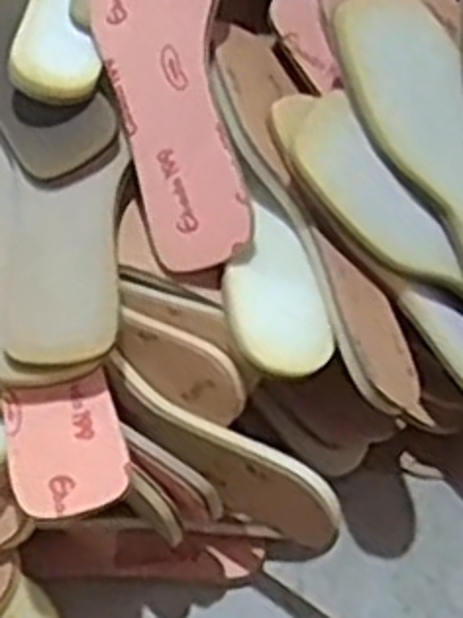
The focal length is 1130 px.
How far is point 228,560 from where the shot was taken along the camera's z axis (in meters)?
0.637

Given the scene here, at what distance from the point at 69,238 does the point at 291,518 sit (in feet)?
0.610

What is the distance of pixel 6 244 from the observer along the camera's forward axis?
0.598 metres

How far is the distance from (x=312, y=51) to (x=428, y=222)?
119 mm

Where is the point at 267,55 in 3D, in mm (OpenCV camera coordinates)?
(21, -148, 660)

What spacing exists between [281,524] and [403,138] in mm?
216

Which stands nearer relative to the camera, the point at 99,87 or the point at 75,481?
the point at 75,481

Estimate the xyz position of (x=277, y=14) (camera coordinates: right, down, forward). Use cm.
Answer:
(2.7, -17.0, 65.3)

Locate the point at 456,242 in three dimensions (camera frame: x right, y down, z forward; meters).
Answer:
(0.123, -0.037, 0.624)

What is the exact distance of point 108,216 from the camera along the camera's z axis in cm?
60.1

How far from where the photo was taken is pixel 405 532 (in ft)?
2.169

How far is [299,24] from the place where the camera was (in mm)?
647

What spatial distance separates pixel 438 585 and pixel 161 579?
15.7cm

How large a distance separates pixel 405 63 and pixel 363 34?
0.029 m

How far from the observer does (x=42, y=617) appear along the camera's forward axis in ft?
1.942

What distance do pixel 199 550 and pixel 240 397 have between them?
110 millimetres

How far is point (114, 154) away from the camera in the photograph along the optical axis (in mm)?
616

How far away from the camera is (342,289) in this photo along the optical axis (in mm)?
590

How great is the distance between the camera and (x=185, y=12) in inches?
23.73
